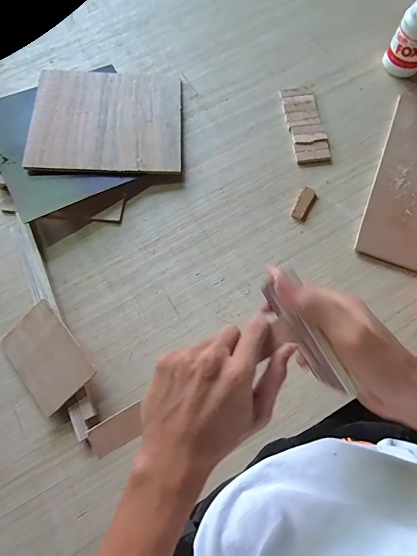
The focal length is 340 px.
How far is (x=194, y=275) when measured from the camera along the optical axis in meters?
0.62

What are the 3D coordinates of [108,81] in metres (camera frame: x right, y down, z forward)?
(-0.214, -0.418, 0.732)

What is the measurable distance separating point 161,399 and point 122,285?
0.37 meters

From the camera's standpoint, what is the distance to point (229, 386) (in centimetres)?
25.7

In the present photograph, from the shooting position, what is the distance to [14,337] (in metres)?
0.57

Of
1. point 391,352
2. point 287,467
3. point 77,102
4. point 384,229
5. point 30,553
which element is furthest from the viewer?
point 77,102

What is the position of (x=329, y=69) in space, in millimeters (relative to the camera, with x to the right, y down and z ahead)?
(267, -458, 757)

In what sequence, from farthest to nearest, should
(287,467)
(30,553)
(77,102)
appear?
(77,102), (30,553), (287,467)

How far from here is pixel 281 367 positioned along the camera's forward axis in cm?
29.3

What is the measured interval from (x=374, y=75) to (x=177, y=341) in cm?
71.3

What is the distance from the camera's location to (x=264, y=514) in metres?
0.34

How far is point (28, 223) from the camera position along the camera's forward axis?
63.0 centimetres

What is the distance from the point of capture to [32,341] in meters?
0.57

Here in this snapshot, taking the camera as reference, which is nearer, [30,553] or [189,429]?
[189,429]

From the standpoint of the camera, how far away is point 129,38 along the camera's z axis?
31.45 inches

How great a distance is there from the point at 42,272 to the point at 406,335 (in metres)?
0.64

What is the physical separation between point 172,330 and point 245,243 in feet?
0.67

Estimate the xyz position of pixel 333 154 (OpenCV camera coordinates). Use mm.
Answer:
(251, -248, 693)

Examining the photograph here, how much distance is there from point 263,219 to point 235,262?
10.2 centimetres

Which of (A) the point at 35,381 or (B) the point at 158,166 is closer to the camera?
(A) the point at 35,381

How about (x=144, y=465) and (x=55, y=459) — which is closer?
(x=144, y=465)

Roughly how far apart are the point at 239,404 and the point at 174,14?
3.085 feet

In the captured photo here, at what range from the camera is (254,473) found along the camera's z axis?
38.5 cm
